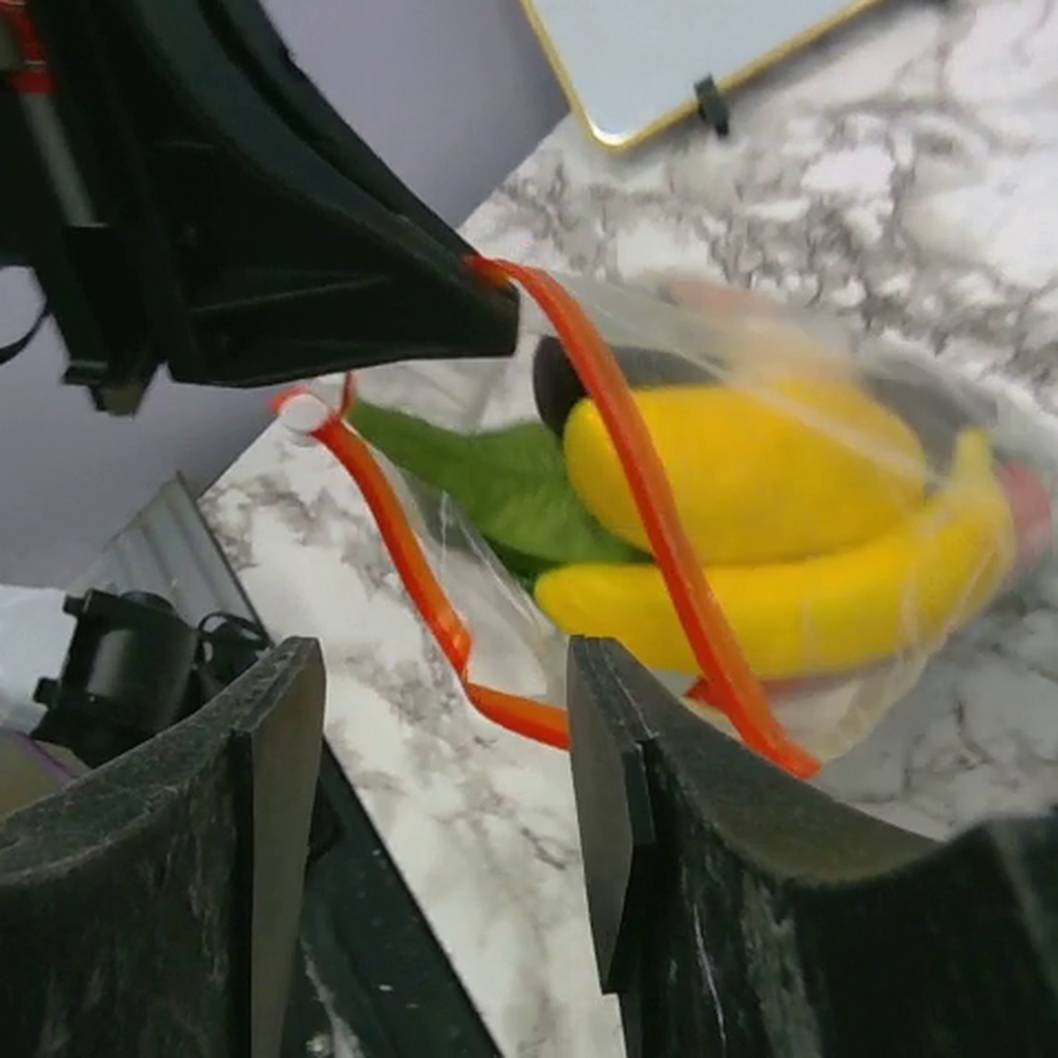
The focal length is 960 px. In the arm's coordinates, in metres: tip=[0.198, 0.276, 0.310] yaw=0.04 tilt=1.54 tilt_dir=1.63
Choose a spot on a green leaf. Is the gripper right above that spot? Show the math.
Green leaf: at (527, 530)
Where the gripper would land: (875, 1000)
Offset right in the picture ≈ -0.030 m
Offset up in the picture ≈ 0.095 m
Picture right, in the arm's axes = (cos(yaw), sin(yaw)) = (cos(0.04), sin(0.04)) = (0.999, 0.040)
Picture up, in the arm's axes = (-sin(yaw), cos(yaw)) = (-0.040, 0.999)
Move = offset right * picture right + offset up * picture up = -0.030 * (0.999, 0.040) + 0.095 * (-0.040, 0.999) = (-0.034, 0.094) m
Goal = tip + move = (0.198, 0.276) + (-0.034, 0.094) = (0.164, 0.370) m
Distance to move = sqrt((-0.034)^2 + 0.094^2) = 0.100 m
Lined up (within 0.02 m)? 0.100 >= 0.02, so no
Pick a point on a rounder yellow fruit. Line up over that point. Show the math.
Rounder yellow fruit: at (792, 463)
Where the gripper would land: (875, 1000)
Offset right in the picture ≈ 0.045 m (measured parallel to the ground, though from here the point appears left of the landing spot)
Offset up in the picture ≈ 0.098 m
Picture right, in the arm's axes = (cos(yaw), sin(yaw)) = (cos(0.04), sin(0.04)) = (0.999, 0.040)
Picture up, in the arm's axes = (-sin(yaw), cos(yaw)) = (-0.040, 0.999)
Move = offset right * picture right + offset up * picture up = 0.045 * (0.999, 0.040) + 0.098 * (-0.040, 0.999) = (0.041, 0.100) m
Goal = tip + move = (0.198, 0.276) + (0.041, 0.100) = (0.239, 0.376) m
Distance to move = sqrt(0.041^2 + 0.100^2) = 0.108 m
Lined up already (within 0.02 m)? 0.108 >= 0.02, so no
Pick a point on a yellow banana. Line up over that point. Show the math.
Yellow banana: at (832, 611)
Where the gripper would land: (875, 1000)
Offset right in the picture ≈ 0.041 m (measured parallel to the ground, though from here the point appears left of the landing spot)
Offset up in the picture ≈ 0.067 m
Picture right, in the arm's axes = (cos(yaw), sin(yaw)) = (cos(0.04), sin(0.04)) = (0.999, 0.040)
Picture up, in the arm's axes = (-sin(yaw), cos(yaw)) = (-0.040, 0.999)
Move = offset right * picture right + offset up * picture up = 0.041 * (0.999, 0.040) + 0.067 * (-0.040, 0.999) = (0.038, 0.069) m
Goal = tip + move = (0.198, 0.276) + (0.038, 0.069) = (0.236, 0.345) m
Distance to move = sqrt(0.038^2 + 0.069^2) = 0.079 m
Lined up already (within 0.02 m)? 0.079 >= 0.02, so no
